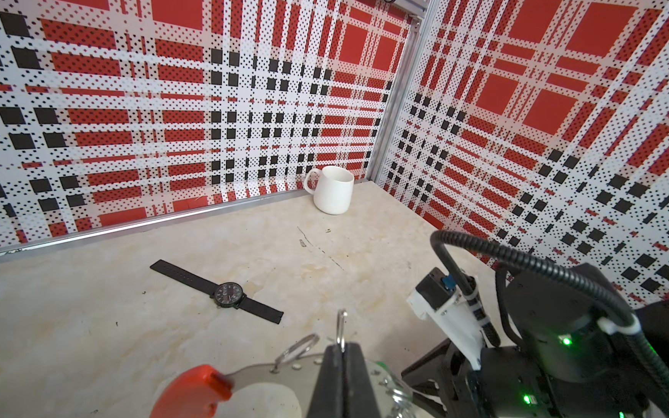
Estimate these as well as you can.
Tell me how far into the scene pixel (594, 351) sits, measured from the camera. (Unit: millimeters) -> Around 169 millimeters.
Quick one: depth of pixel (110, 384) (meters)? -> Around 0.283 meters.
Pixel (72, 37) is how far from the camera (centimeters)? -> Around 34.5 centimeters.
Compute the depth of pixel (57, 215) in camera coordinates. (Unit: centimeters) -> Around 43.6 centimeters.
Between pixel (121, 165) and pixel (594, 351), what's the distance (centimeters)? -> Around 63.9 centimeters.
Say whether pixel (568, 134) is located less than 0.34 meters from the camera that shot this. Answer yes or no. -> No.
